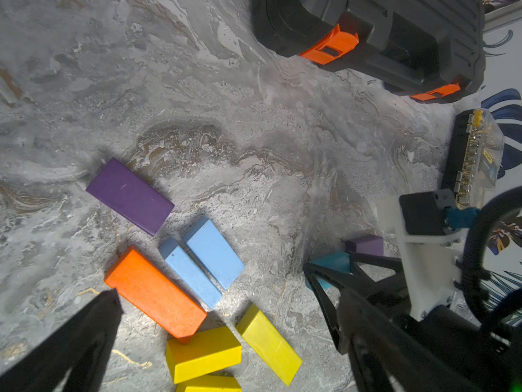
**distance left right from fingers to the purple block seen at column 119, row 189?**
8.2 cm left.

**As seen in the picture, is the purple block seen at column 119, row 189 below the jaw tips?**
No.

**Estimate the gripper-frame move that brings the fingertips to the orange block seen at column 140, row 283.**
6.9 cm left, then 6.4 cm down, then 6.3 cm forward.

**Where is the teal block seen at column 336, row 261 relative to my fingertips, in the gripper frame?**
12.9 cm right, then 12.6 cm down, then 14.2 cm forward.

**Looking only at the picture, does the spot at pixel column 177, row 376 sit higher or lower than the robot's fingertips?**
Lower.

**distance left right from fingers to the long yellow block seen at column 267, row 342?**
3.9 cm right.

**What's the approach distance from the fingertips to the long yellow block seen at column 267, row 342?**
About 7.6 cm.

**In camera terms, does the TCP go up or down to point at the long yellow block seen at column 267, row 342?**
Down.

